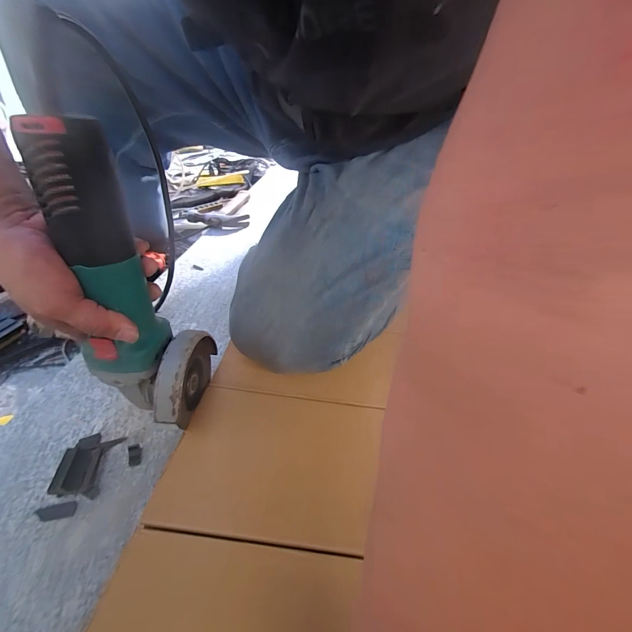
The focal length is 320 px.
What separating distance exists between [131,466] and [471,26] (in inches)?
17.55

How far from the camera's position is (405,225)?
0.32 m

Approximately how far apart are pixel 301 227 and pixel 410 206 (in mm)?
111

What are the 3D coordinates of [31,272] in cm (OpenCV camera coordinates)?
(-20.6, -3.1, 23.5)

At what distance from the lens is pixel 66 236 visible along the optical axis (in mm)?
246

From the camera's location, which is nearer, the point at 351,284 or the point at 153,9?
the point at 351,284

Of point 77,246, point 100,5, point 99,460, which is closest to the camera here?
point 77,246

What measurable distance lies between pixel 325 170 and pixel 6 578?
17.95 inches

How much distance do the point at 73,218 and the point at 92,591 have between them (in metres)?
0.28

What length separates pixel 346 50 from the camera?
194 millimetres

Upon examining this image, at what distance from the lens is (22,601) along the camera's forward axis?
0.772 feet

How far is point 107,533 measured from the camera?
273 mm

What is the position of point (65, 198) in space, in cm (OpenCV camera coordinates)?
(-17.6, -8.3, 22.8)

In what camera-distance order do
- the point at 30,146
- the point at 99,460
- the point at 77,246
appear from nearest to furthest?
1. the point at 30,146
2. the point at 77,246
3. the point at 99,460

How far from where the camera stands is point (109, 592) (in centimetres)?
22.5

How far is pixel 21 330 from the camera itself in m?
0.53

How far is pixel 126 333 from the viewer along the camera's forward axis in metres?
0.28

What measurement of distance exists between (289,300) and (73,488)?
25.7 centimetres

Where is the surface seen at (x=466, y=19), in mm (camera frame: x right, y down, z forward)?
(89, -175, 191)

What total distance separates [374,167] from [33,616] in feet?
1.52

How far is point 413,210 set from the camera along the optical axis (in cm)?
32.0

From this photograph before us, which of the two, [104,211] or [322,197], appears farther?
[322,197]
